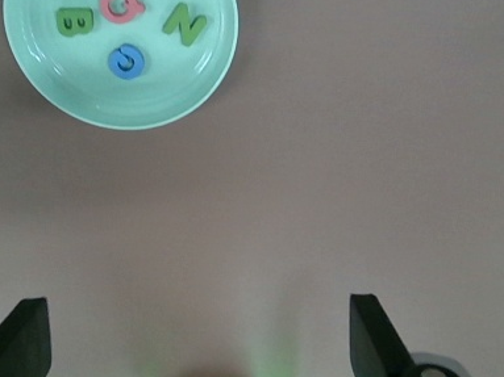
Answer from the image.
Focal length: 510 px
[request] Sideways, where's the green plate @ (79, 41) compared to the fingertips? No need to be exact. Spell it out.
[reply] left: one hundred twenty-five millimetres
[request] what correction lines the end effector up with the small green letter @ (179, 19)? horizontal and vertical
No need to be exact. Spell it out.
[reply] left: thirty-four millimetres; up: one hundred fourteen millimetres
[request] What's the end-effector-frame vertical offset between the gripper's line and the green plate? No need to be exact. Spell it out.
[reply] up: ninety-five millimetres
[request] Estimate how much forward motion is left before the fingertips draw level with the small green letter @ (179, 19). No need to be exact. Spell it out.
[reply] three hundred four millimetres
